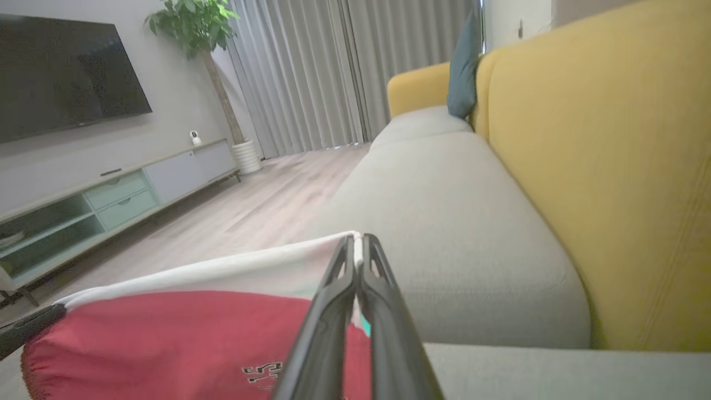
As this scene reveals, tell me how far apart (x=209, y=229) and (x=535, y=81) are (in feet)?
6.47

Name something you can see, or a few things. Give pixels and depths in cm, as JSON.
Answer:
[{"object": "yellow sofa backrest", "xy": [600, 166], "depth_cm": 38.0}]

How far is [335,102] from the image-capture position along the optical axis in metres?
3.50

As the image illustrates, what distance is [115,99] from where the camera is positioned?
7.043ft

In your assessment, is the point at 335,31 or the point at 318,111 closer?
the point at 335,31

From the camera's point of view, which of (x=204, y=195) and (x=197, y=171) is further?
(x=204, y=195)

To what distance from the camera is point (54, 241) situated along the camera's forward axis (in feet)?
5.19

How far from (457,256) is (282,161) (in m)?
3.56

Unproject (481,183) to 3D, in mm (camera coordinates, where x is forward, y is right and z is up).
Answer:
(690, 316, 99)

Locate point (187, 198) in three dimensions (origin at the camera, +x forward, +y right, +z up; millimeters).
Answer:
(2889, -1792, 257)

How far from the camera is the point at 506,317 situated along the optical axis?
399 mm

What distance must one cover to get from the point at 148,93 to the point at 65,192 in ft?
4.41

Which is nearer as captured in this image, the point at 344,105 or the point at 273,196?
the point at 273,196

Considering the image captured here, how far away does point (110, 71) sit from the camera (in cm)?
211.6

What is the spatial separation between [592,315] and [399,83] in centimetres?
248.1

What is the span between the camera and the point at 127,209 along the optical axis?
193.7 cm

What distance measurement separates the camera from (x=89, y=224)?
1.74 m

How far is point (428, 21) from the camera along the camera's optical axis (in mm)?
2911
